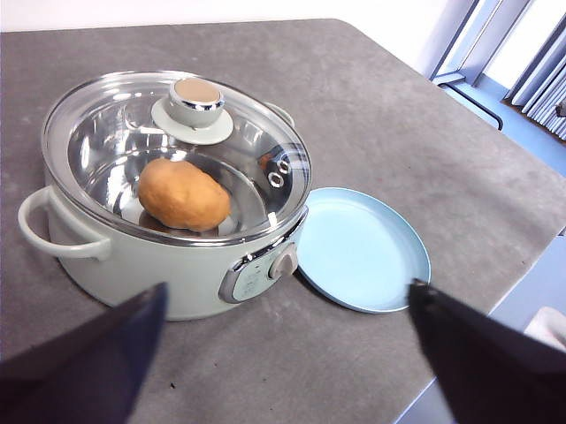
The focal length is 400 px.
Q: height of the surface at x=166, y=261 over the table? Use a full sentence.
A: Relative to the table, the height of the surface at x=166, y=261 is 11.6cm.
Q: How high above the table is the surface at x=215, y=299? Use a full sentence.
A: Relative to the table, the height of the surface at x=215, y=299 is 6.2cm.
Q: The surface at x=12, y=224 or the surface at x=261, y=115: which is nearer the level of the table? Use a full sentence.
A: Of the surface at x=12, y=224 and the surface at x=261, y=115, the surface at x=12, y=224 is lower.
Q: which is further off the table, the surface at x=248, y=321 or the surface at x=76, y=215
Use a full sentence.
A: Of the surface at x=248, y=321 and the surface at x=76, y=215, the surface at x=76, y=215 is higher.
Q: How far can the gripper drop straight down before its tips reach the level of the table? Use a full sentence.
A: The tool tip's height over the table is 27.3cm.
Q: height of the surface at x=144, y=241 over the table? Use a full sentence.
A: Measured up from the table, the surface at x=144, y=241 is at 13.3cm.
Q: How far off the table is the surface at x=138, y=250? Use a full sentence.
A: Relative to the table, the height of the surface at x=138, y=250 is 12.2cm.
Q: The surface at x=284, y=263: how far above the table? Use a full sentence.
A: Measured up from the table, the surface at x=284, y=263 is at 8.6cm.
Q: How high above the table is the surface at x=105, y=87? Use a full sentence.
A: Measured up from the table, the surface at x=105, y=87 is at 13.9cm.
